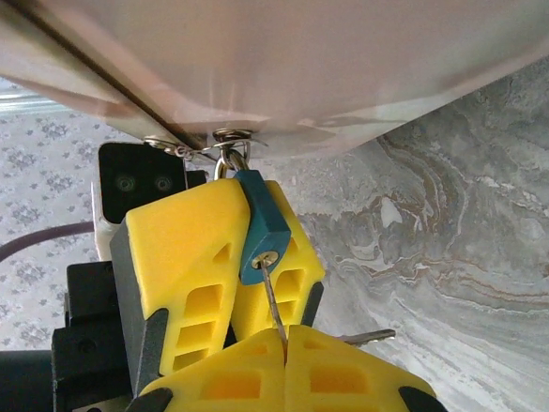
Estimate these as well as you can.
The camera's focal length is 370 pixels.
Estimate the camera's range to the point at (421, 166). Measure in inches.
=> 7.0 in
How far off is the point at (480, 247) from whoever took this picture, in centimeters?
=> 14.9 cm
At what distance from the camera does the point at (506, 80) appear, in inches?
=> 4.9 in
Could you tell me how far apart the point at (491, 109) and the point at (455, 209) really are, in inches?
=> 1.8 in
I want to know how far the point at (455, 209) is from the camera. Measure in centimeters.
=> 16.0 cm
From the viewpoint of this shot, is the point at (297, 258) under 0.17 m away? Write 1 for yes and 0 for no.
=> 1
